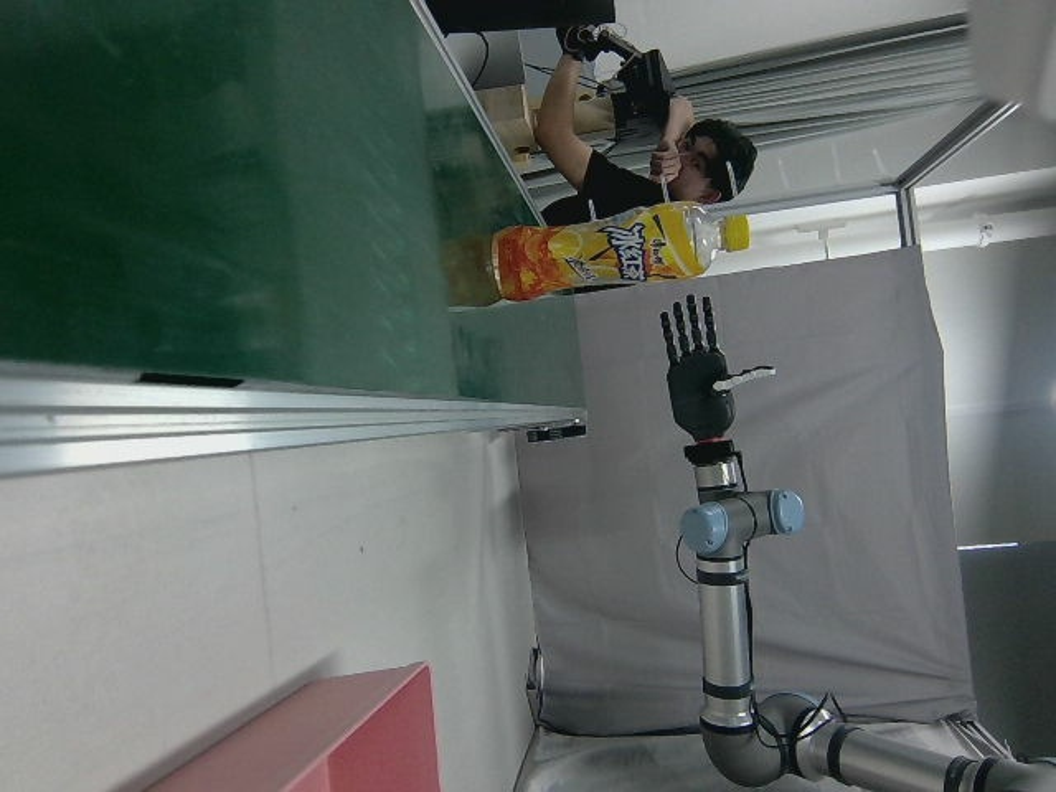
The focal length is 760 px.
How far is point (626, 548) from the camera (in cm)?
172.4
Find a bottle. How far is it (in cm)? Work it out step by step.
Location: (665, 240)
Opposite edges: (616, 216), (625, 282)
Size in pixels = sqrt((625 - 616)^2 + (282 - 216)^2) = 67 px
True size: about 5.4 cm
Distance from the camera = focal length * true size / size in pixels = 760 * 5.4 / 67 = 61.3 cm
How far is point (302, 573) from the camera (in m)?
0.680
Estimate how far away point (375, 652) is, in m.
0.819
